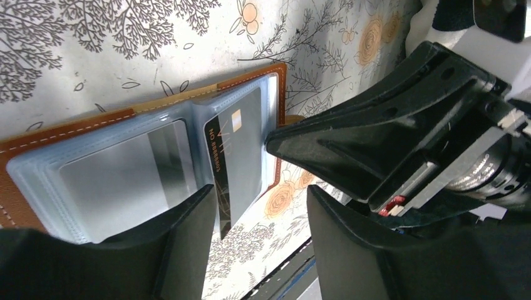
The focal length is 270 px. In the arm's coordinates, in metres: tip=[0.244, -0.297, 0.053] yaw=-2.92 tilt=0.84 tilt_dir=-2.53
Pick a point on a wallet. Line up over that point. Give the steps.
Wallet: pixel (100, 170)
Going straight down, the gripper lands at: (234, 168)
Gap right in the image ≈ -0.065 m
Gap up in the image ≈ 0.030 m
Image right, in the arm's axes = (cos(yaw), sin(yaw)) = (cos(-2.92), sin(-2.92)) = (-0.976, -0.220)
Image up, in the arm's axes = (-sin(yaw), cos(yaw)) = (0.220, -0.976)
Move = gap right × image right + gap up × image up = -0.065 × (-0.976, -0.220) + 0.030 × (0.220, -0.976) = (0.070, -0.015) m
Goal = tip + move = (0.244, -0.297) + (0.070, -0.015) = (0.314, -0.312) m
Length of the move = √(0.070² + (-0.015)²) = 0.072 m
Lined up before the move (within 0.02 m)? 0.072 ≥ 0.02, so no
